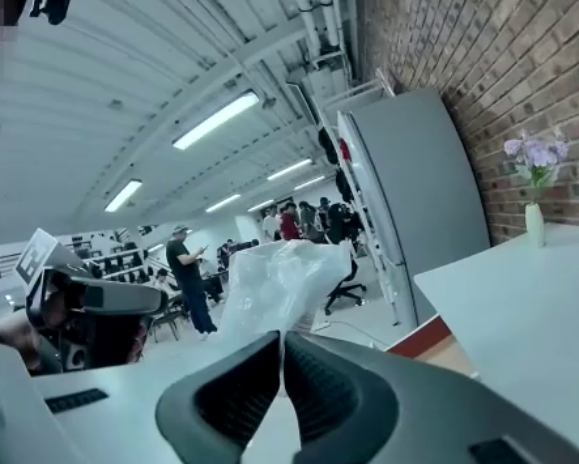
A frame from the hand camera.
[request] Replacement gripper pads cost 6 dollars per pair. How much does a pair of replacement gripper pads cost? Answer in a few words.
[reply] 6 dollars per pair
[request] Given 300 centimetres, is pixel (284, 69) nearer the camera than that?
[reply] Yep
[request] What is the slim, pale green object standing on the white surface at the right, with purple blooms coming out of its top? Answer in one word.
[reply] Vase
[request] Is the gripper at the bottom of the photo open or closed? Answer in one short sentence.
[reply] The gripper is closed.
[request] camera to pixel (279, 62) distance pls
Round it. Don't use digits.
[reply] One hundred ninety-eight centimetres
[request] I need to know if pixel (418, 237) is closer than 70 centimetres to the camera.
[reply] Nope
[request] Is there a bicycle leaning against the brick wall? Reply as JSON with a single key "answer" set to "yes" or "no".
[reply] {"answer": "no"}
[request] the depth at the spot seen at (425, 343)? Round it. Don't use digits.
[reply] Fifty-nine centimetres
